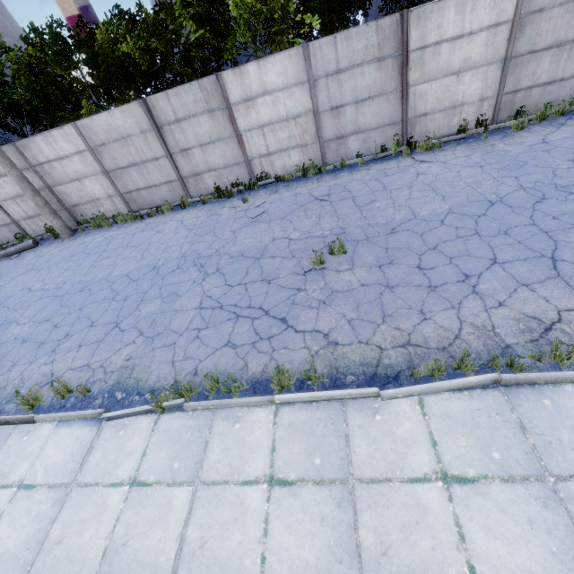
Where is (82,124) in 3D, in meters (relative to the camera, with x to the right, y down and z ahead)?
(-7.51, -5.99, 10.56)

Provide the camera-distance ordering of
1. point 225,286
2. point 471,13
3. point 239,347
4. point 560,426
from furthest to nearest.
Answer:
point 471,13
point 225,286
point 239,347
point 560,426

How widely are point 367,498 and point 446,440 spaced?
1144mm

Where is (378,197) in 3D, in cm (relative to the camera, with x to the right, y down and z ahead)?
(260, -255, 821)

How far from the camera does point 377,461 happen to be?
3428 mm

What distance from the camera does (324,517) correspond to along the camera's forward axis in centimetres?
316

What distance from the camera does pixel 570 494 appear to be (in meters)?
2.81

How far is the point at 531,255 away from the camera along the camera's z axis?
5.18m

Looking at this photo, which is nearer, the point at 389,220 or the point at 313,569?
the point at 313,569

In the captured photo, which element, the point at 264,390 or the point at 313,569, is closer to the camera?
the point at 313,569

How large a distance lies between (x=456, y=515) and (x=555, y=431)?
1.49 meters

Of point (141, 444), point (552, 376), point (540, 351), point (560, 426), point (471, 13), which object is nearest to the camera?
point (560, 426)

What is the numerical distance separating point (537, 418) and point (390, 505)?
1993mm

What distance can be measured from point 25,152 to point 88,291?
24.9 feet

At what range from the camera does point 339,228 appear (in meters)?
7.53

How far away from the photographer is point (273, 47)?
34.1 feet

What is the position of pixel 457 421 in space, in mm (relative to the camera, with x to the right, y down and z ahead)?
(2094, 1654, 3518)

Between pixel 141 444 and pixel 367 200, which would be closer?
pixel 141 444

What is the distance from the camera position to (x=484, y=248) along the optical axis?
5.60 metres

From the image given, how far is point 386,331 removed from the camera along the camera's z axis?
15.6ft

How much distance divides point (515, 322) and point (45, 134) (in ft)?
50.9

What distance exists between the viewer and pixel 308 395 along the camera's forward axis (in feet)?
13.5

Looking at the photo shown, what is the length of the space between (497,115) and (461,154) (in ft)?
8.05
